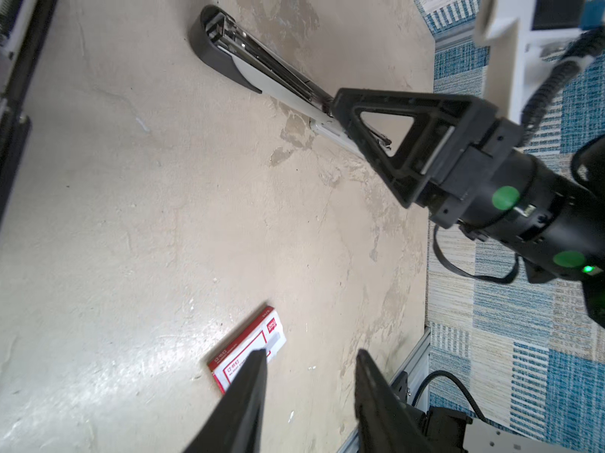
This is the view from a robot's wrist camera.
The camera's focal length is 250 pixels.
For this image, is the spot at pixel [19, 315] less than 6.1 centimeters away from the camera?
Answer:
No.
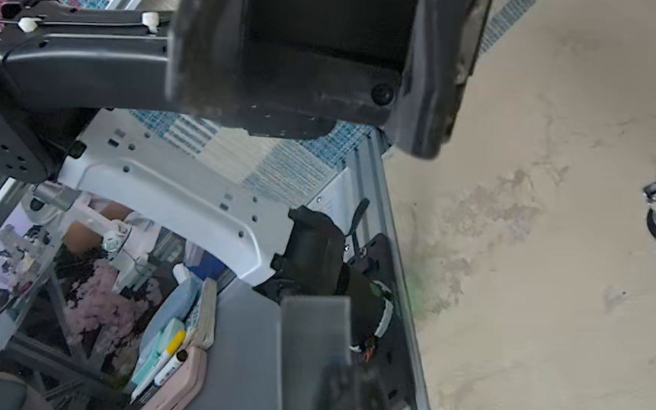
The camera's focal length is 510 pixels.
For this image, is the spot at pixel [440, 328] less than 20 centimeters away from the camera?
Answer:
No.
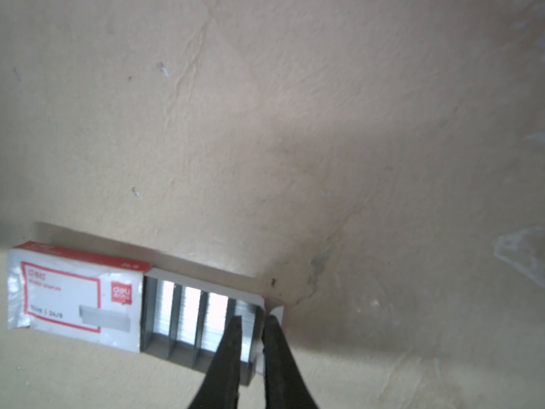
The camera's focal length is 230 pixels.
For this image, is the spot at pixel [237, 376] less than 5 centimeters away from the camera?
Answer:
No.
